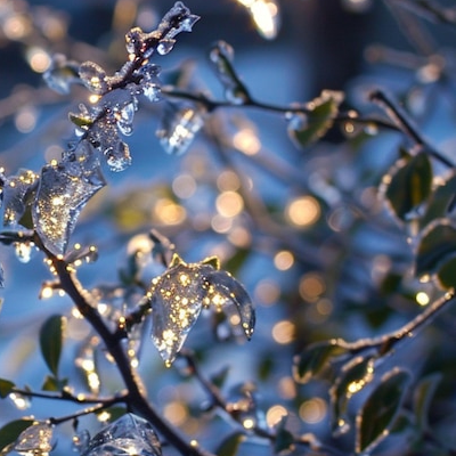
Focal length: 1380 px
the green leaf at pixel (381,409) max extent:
2.9 centimetres
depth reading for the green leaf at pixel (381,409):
42.7 centimetres
